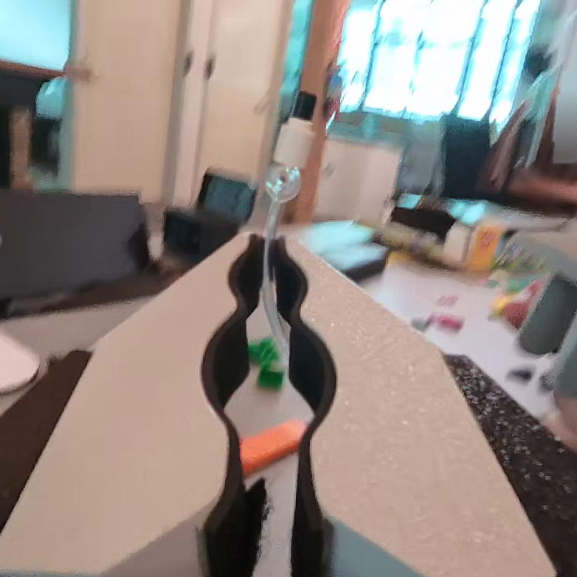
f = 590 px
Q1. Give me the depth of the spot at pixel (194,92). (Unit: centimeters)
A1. 486.7

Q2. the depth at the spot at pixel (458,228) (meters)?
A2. 0.805

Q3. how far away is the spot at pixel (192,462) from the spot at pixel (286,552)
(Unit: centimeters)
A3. 16.9

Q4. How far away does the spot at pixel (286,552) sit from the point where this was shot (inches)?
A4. 8.9

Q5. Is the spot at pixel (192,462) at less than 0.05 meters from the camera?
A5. no

